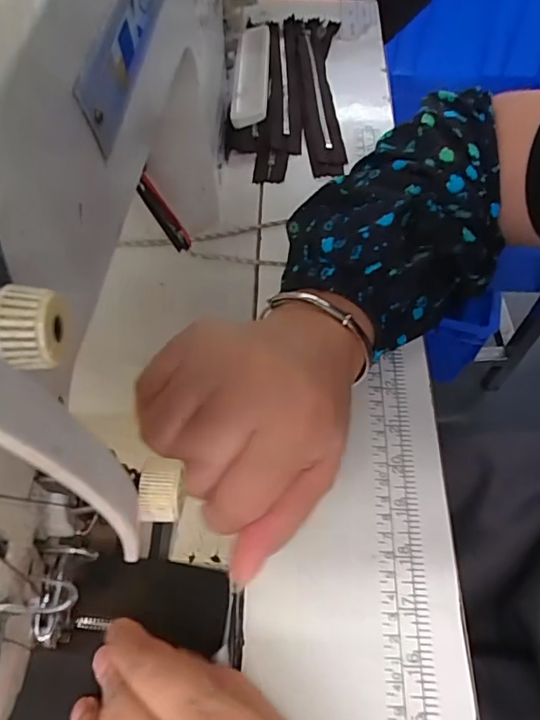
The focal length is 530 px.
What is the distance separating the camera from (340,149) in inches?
17.13

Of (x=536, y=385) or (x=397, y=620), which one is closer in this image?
(x=397, y=620)

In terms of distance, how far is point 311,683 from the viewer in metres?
0.245

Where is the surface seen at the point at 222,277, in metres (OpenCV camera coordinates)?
(-0.033, -0.059, 0.381)

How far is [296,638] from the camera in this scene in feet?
0.834

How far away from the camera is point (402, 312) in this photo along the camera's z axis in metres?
0.286

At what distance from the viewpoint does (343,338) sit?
0.260 m

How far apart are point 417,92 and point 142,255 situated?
0.818 m

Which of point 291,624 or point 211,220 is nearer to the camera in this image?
point 291,624

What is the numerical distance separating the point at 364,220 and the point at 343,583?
18.8 centimetres

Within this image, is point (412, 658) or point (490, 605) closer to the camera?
point (412, 658)

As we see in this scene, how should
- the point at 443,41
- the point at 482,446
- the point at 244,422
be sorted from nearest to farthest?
the point at 244,422, the point at 482,446, the point at 443,41

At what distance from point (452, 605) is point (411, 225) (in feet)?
0.673

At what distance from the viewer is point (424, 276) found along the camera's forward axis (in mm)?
287

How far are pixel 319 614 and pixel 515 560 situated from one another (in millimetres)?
222

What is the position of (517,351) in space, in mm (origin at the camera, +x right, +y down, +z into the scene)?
(489, -16, 1045)

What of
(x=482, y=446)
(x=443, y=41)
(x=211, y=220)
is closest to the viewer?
(x=211, y=220)

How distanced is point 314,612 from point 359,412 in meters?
0.117

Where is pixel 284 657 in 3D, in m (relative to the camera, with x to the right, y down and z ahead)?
(0.007, 0.144, 0.250)

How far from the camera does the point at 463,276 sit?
1.087 ft

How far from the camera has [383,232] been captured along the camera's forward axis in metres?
0.274

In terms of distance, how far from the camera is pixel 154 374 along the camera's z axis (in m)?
0.220

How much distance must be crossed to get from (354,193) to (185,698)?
0.262m
